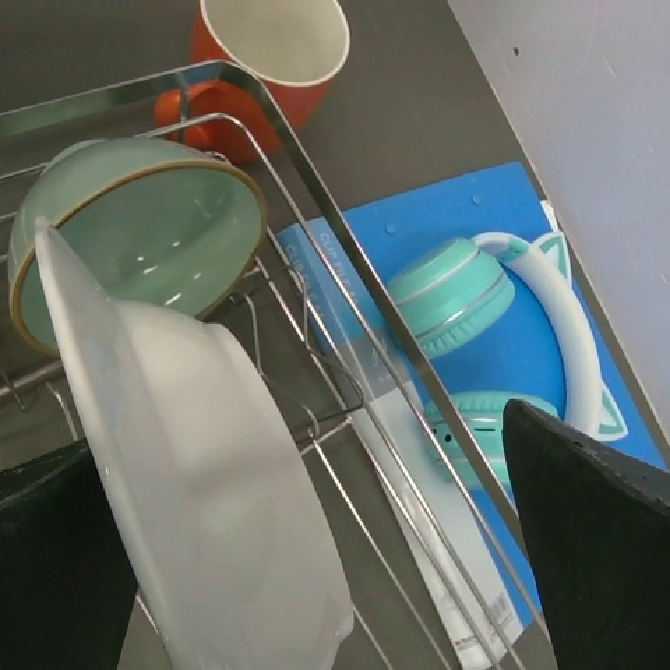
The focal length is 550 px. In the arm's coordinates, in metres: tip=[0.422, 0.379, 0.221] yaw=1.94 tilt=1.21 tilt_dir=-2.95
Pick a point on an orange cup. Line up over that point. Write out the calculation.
Orange cup: pixel (291, 42)
Where the gripper would land: (199, 462)
Offset right in the picture ~ 0.021 m
Offset up in the picture ~ 0.246 m
Picture right, in the arm's axes = (cos(yaw), sin(yaw)) = (cos(1.94), sin(1.94)) = (-0.361, 0.933)
Picture up, in the arm's axes = (-sin(yaw), cos(yaw)) = (-0.933, -0.361)
Move = offset right * picture right + offset up * picture up = 0.021 * (-0.361, 0.933) + 0.246 * (-0.933, -0.361) = (-0.237, -0.069) m
Goal = tip + move = (0.422, 0.379) + (-0.237, -0.069) = (0.185, 0.310) m
Distance to move = sqrt((-0.237)**2 + (-0.069)**2) = 0.247 m
Already lined up (within 0.02 m)? 0.247 >= 0.02, so no
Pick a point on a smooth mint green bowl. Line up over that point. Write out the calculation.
Smooth mint green bowl: pixel (161, 217)
Where the gripper would land: (199, 462)
Offset right in the picture ~ -0.041 m
Offset up in the picture ~ 0.108 m
Picture right, in the arm's axes = (cos(yaw), sin(yaw)) = (cos(1.94), sin(1.94)) = (-0.361, 0.933)
Picture up, in the arm's axes = (-sin(yaw), cos(yaw)) = (-0.933, -0.361)
Move = offset right * picture right + offset up * picture up = -0.041 * (-0.361, 0.933) + 0.108 * (-0.933, -0.361) = (-0.086, -0.077) m
Goal = tip + move = (0.422, 0.379) + (-0.086, -0.077) = (0.336, 0.302) m
Distance to move = sqrt((-0.086)**2 + (-0.077)**2) = 0.115 m
Already lined up (within 0.02 m)? 0.115 >= 0.02, so no
